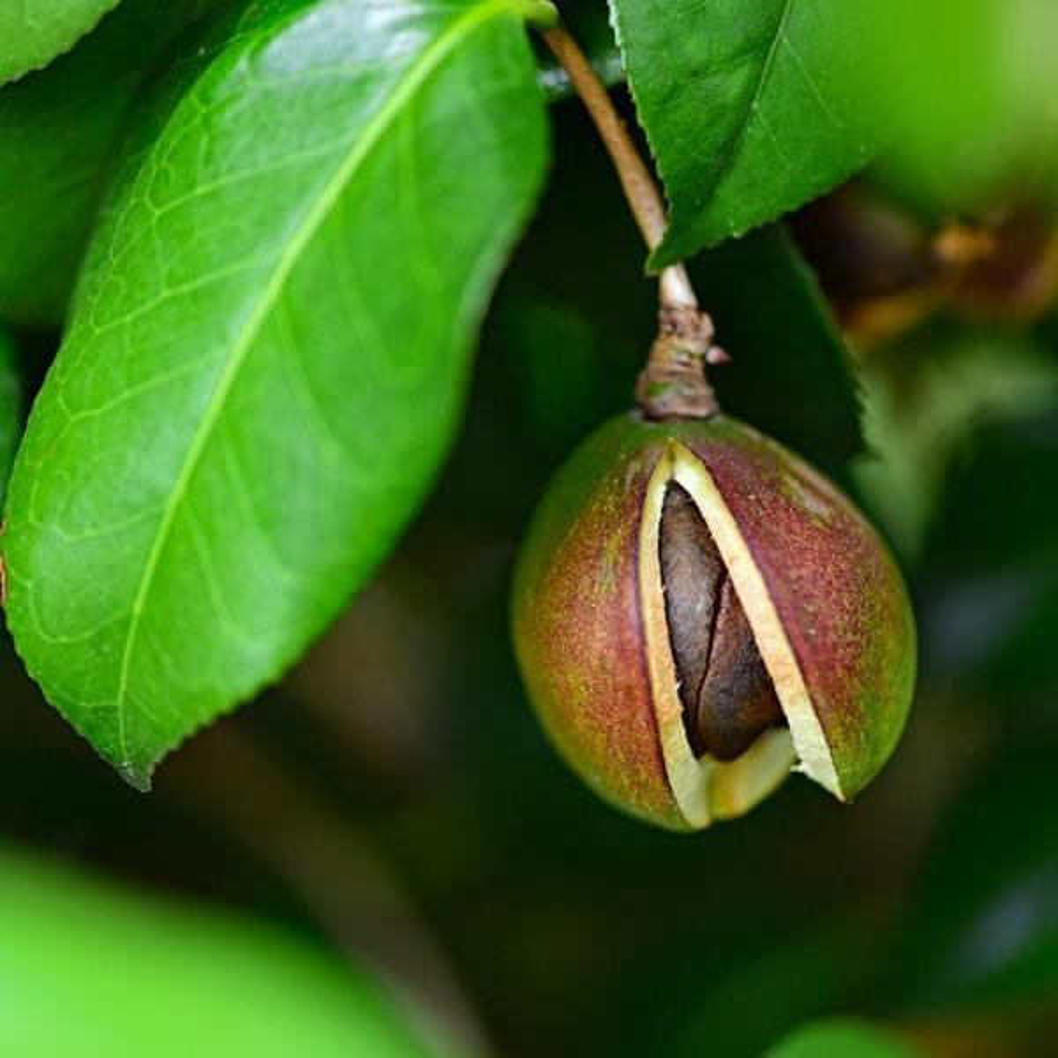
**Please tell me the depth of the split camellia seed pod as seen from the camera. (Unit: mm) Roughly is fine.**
Looks like 219 millimetres.

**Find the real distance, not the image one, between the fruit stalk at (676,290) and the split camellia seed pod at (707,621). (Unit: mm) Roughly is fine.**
About 26 millimetres, straight-line.

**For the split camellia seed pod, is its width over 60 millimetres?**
No.

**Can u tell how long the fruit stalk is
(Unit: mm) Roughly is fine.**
Estimated 32 millimetres.

